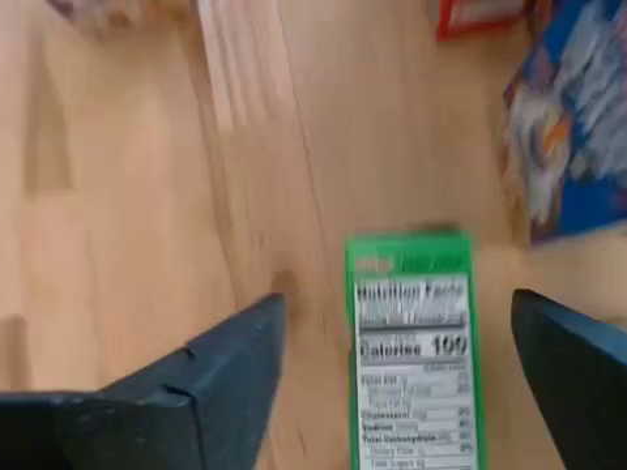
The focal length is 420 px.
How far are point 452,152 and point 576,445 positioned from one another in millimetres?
161

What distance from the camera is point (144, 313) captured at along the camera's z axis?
26.4 centimetres

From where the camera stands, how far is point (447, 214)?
207 mm

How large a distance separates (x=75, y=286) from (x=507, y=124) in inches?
10.21

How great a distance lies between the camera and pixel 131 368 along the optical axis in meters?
0.26

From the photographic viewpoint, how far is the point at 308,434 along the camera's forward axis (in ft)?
0.80

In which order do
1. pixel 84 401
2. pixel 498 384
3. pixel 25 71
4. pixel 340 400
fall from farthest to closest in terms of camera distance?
pixel 25 71, pixel 340 400, pixel 498 384, pixel 84 401

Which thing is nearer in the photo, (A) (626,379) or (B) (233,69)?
(A) (626,379)

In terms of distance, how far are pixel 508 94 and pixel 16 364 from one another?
30.8 cm

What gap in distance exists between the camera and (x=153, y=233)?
0.27 metres

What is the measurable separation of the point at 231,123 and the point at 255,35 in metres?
0.06

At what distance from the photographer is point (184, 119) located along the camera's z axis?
0.28 meters

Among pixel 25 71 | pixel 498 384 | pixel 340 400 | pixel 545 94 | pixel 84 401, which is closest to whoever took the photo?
pixel 84 401

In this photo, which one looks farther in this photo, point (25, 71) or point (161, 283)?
point (25, 71)

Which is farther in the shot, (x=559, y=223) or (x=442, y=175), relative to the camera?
(x=442, y=175)

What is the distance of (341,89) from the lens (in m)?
0.22

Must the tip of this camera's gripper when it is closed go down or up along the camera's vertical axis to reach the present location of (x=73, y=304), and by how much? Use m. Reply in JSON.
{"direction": "down", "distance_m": 0.023}

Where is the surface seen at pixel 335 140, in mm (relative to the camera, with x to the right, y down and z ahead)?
(12, -49, 218)

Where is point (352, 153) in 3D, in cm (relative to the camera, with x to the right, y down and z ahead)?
(2.0, -4.2, 21.6)

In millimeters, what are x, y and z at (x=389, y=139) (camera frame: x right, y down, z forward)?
(40, -49, 215)

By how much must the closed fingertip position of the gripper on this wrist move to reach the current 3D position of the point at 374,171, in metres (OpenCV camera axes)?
(0.008, -0.051, 0.107)

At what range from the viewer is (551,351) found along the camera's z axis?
0.08 m

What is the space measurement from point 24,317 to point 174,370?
0.26 meters

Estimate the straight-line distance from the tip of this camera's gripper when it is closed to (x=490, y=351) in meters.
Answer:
0.12

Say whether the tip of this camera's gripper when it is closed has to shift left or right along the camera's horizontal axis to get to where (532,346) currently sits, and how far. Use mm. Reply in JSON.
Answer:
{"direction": "right", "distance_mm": 25}

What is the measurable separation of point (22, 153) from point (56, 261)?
74 millimetres

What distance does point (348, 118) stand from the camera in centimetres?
21.9
